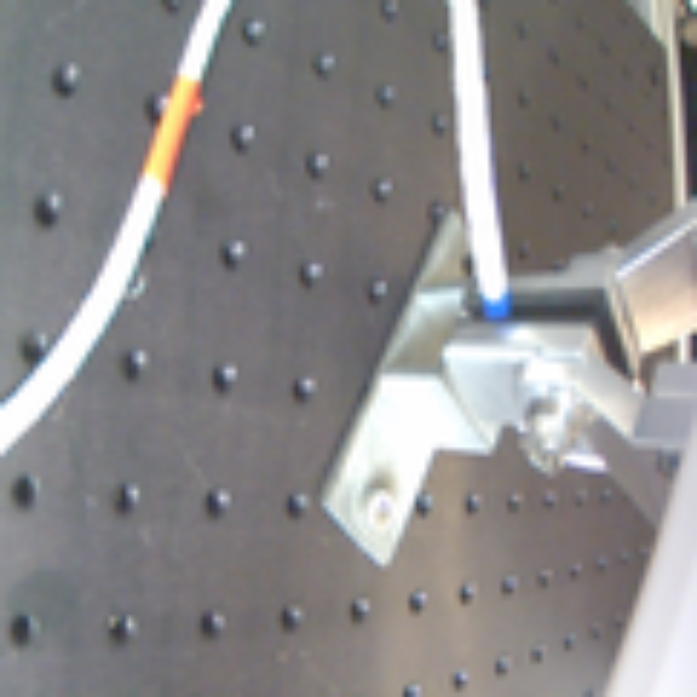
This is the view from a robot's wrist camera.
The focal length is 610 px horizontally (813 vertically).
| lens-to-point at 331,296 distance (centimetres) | 18 |
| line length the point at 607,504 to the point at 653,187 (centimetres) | 14 |
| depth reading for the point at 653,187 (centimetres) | 31 |
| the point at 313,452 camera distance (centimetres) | 17 |
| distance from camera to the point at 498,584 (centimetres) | 22 |
